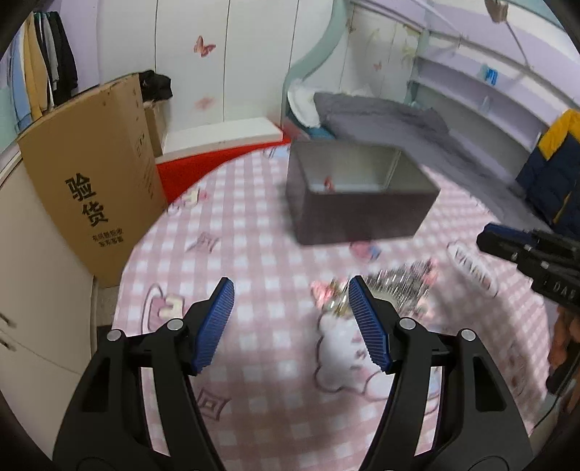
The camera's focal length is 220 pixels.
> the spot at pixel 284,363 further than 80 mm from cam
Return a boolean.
True
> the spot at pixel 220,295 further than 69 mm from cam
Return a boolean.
True
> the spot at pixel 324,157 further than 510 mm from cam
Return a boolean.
False
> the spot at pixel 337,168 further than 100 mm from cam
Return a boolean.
True
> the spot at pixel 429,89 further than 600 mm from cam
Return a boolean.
True
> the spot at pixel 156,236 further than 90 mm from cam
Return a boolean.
True
